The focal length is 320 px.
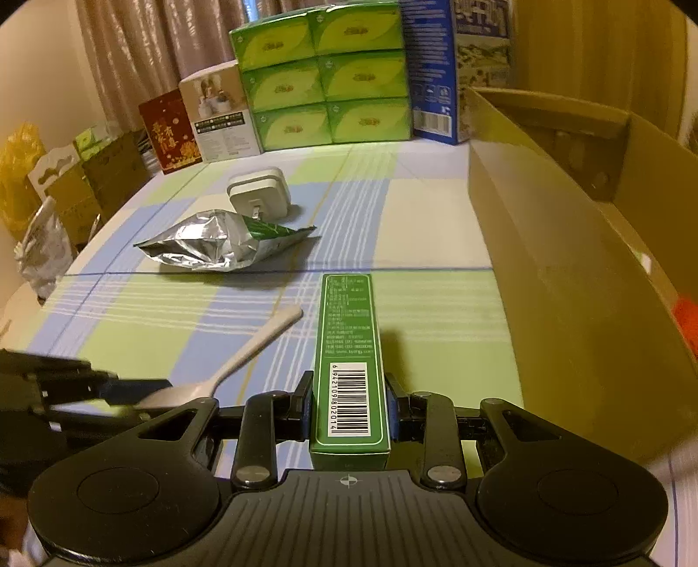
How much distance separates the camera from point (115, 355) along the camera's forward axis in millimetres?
248

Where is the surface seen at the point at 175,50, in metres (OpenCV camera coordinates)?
(-0.809, -1.183, 1.032)

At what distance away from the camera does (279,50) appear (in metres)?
0.38

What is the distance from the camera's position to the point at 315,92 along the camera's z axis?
437mm

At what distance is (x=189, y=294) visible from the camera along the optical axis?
11.52 inches

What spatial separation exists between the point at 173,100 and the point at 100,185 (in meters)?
0.71

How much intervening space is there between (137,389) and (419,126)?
0.52 metres

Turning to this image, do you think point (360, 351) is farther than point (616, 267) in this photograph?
Yes

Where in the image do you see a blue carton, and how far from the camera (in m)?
(432,70), 0.385 m

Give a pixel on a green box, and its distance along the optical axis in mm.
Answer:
(349, 362), 121 mm

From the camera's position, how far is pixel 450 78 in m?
0.37

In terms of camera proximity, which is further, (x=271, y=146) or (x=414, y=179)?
(x=271, y=146)

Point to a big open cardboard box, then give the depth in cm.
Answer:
[567, 227], 10.9 cm

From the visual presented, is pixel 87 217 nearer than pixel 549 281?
No

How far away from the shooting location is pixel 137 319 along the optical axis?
0.912 feet

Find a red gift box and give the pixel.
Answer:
[170, 131]

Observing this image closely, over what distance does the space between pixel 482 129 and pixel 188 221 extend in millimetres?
293

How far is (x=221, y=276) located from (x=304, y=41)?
0.37m

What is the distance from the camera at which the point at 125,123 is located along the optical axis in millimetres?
1339

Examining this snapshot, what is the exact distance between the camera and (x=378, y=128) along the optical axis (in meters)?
0.47

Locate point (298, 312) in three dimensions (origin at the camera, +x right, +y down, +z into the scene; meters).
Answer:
(-0.039, 0.009, 0.255)
